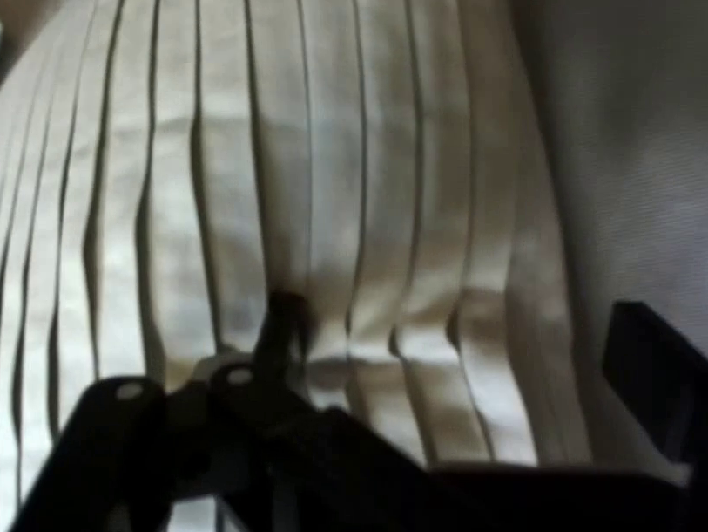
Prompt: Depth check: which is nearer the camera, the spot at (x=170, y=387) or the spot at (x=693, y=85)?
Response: The spot at (x=170, y=387).

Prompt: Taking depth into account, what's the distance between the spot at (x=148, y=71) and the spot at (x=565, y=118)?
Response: 0.146 m.

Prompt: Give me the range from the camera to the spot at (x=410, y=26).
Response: 0.169 m.

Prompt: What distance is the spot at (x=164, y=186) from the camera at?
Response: 0.162 m.

